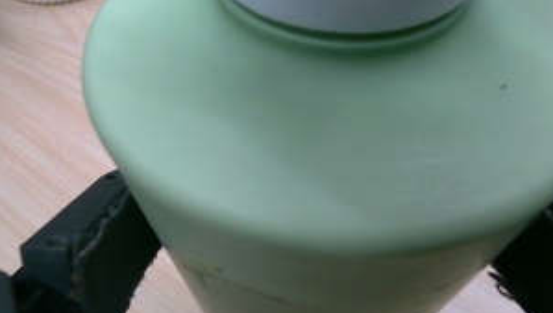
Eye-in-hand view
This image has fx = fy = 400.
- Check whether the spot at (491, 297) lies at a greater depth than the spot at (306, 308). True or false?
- true
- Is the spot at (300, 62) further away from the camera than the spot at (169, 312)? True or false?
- false
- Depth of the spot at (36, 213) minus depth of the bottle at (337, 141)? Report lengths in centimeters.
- approx. 20.5 cm
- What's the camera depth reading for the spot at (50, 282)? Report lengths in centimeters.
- approx. 6.4 cm
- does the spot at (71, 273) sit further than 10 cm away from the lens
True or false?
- false
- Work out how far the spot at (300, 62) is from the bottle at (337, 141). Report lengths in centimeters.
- approx. 1.2 cm
